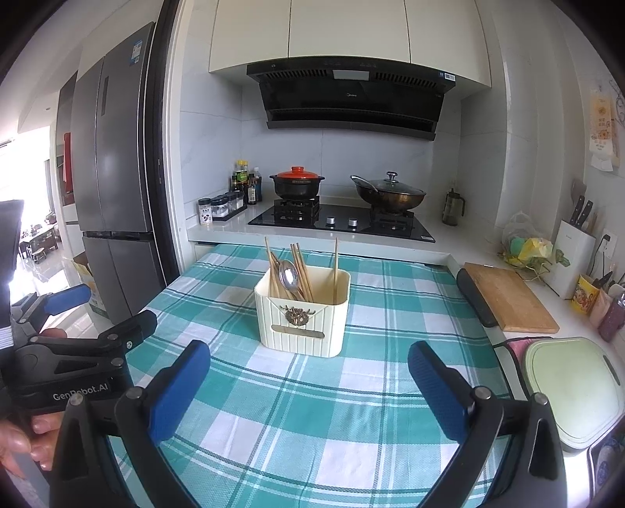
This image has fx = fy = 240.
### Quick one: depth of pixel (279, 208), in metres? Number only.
1.059

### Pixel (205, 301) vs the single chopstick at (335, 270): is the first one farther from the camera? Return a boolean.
True

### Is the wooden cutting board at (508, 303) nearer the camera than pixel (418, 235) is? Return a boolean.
True

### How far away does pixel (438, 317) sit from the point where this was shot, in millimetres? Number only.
533

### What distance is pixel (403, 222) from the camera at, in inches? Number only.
38.0

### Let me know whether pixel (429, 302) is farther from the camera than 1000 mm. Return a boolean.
False

